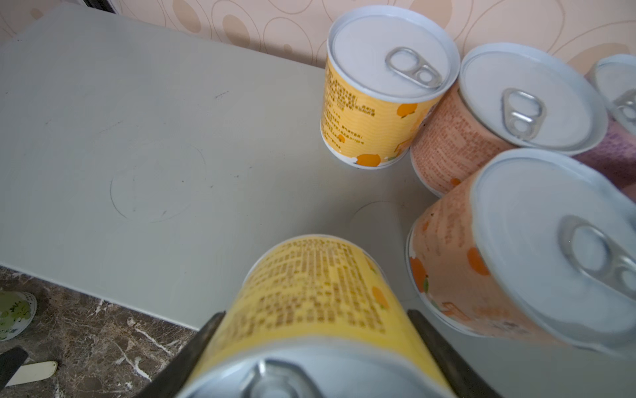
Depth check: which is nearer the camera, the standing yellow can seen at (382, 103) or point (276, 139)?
the standing yellow can seen at (382, 103)

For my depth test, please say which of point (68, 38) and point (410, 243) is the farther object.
point (68, 38)

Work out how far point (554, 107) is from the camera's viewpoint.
4.5 in

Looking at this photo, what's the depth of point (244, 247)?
5.3 in

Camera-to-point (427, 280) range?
4.7 in

